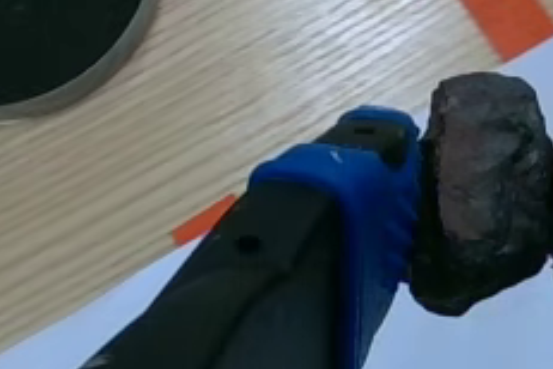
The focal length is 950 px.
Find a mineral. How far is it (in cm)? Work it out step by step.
Location: (484, 219)
Endpoints: (477, 303), (498, 74)
Span in pixels = √((498 - 477)² + (303 - 74)²) = 230 px
Actual span ≈ 3.4 cm
Depth = focal length × actual span / span in pixels = 950 × 3.4 / 230 = 14.0 cm
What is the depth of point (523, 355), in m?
0.242
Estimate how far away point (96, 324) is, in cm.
24.1
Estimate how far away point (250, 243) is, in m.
0.105
